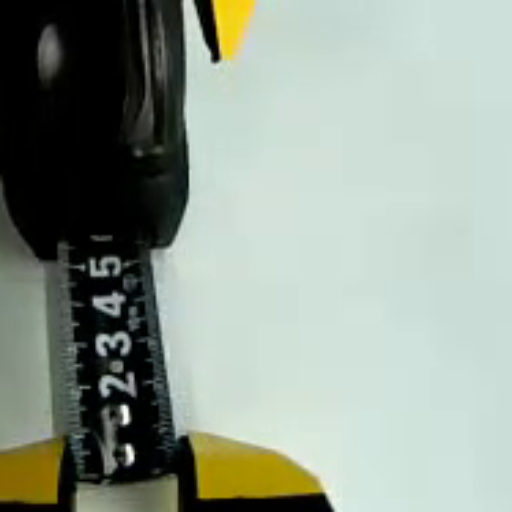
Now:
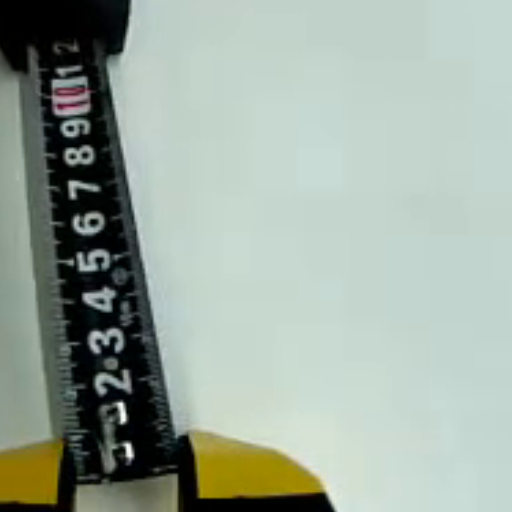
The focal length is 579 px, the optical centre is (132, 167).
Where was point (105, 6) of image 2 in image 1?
[160, 200]
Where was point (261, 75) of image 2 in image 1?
[334, 269]
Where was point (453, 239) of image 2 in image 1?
out of view
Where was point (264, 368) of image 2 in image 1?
out of view
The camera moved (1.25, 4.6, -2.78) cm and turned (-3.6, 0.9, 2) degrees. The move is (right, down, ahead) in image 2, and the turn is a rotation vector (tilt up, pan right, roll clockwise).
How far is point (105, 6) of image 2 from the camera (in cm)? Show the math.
In image 1: (160, 200)
Lens distortion: small
With the camera's turn undone = (160, 200) rotated by (3.6, -0.9, -2) degrees = (151, 163)
Shift in y = 163 − 6 = 157 px
Pixels from centre = 163 − 167 = -4 px
Depth = (focal length × move down − pixels from centre × move ahead) ÷ shift = (579 × 4.6 − (-4) × (-2.78)) ÷ 157 = (2663.4 − 11.12) ÷ 157 = 2652.28 ÷ 157 = 16.9 cm
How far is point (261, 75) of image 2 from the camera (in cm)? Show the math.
In image 1: (334, 269)
Lens distortion: too large to triangulate
Estimated depth ≈ 18.0 cm
